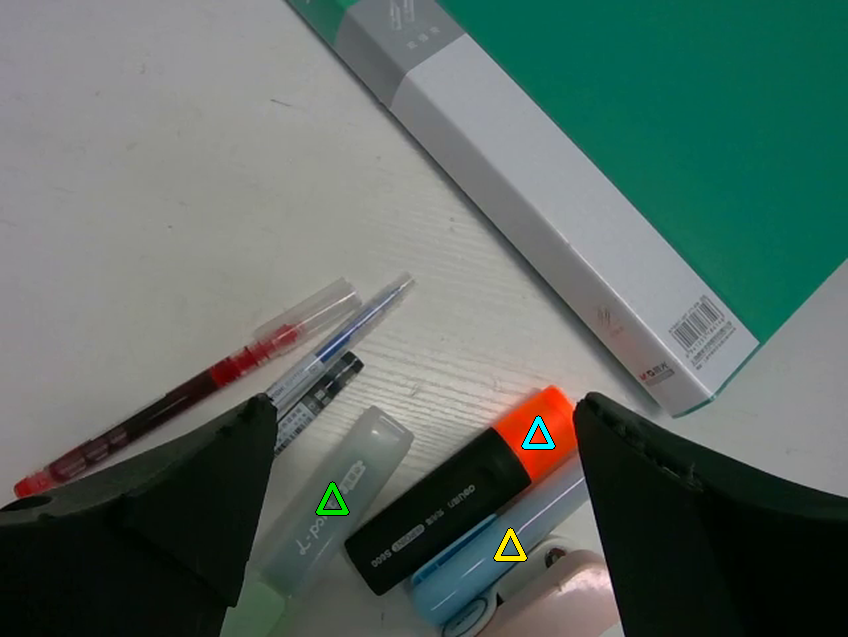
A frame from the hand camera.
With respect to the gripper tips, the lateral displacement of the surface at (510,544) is 3 centimeters right.
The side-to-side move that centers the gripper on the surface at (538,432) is 4 centimeters right.
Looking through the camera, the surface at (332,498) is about 19 centimeters away.
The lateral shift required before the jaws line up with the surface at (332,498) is 3 centimeters left.
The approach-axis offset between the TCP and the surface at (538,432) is 2 centimeters.
